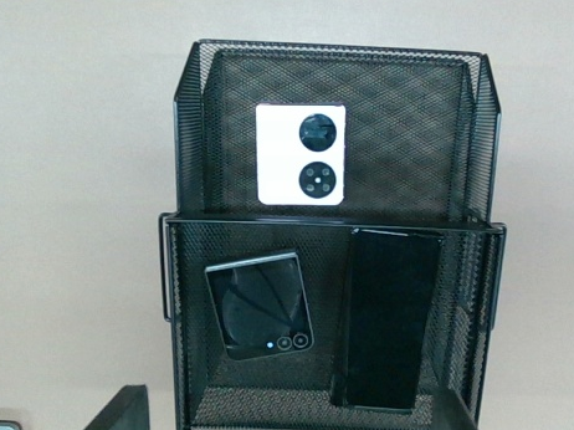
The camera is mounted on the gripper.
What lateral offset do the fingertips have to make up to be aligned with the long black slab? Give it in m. right: 0.064
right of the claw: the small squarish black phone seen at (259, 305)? No
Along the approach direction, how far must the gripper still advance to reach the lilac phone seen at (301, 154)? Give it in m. 0.254
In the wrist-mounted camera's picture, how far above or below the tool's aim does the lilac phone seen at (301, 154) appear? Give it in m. up: 0.089
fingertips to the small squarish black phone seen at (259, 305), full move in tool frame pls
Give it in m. left: 0.040 / down: 0.029 / forward: 0.212
